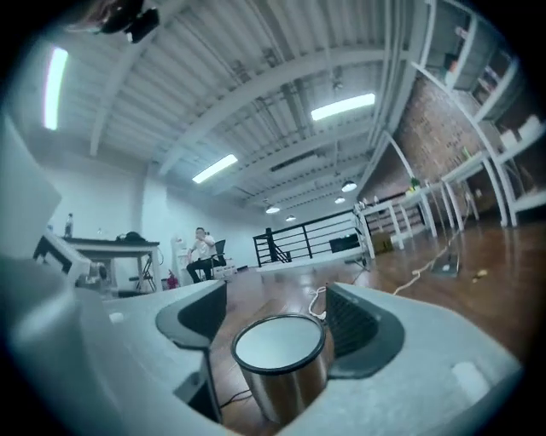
**please estimate depth for the surface at (198, 197)
I need it in m. A rough figure will do.**
3.5

**which is deeper the surface at (188, 168) or the surface at (192, 199)**
surface at (192, 199)

**How far do you reckon the surface at (323, 146) is from the surface at (192, 199) in m? A rough figure will do.**
4.1

**How far apart are the surface at (194, 204) and the surface at (235, 286) in real space, point to point in m? A rough figure will do.**
2.6

**In terms of distance to the camera, which is greater: the surface at (323, 146) or the surface at (235, 286)?**
surface at (323, 146)

